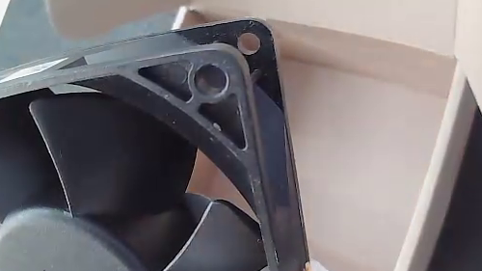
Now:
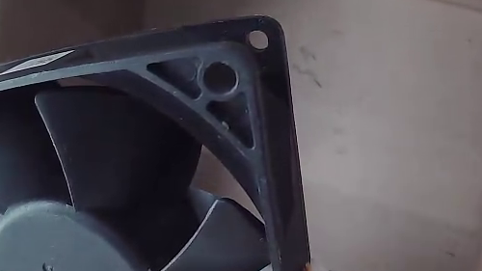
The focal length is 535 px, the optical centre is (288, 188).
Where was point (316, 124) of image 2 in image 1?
[338, 158]
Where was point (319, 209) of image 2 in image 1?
[332, 213]
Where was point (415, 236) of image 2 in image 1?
[392, 232]
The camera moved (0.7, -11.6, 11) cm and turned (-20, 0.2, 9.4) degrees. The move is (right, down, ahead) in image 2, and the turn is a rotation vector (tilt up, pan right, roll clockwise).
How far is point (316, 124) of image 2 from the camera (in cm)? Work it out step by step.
Match in image 1: (338, 158)
Lens distortion: small
Without the rotation = (338, 158) rotated by (20, -0.2, -9.4) degrees = (318, -49)
Shift in y = -49 - 124 = -173 px
Pixels from centre = -49 - 188 = -237 px
Depth = (focal length × move down - pixels from centre × move ahead) / shift = (535 × (-11.6) - (-237) × 11) / (-173) = (-6206 - (-2607)) / (-173) = -3599 / (-173) = 20.8 cm
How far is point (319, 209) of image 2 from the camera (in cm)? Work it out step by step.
Match in image 1: (332, 213)
Lens distortion: small
Without the rotation = (332, 213) rotated by (20, -0.2, -9.4) degrees = (320, 14)
Shift in y = 14 - 209 = -195 px
Pixels from centre = 14 - 188 = -174 px
Depth = (focal length × move down - pixels from centre × move ahead) / shift = (535 × (-11.6) - (-174) × 11) / (-195) = (-6206 - (-1914)) / (-195) = -4292 / (-195) = 22.0 cm
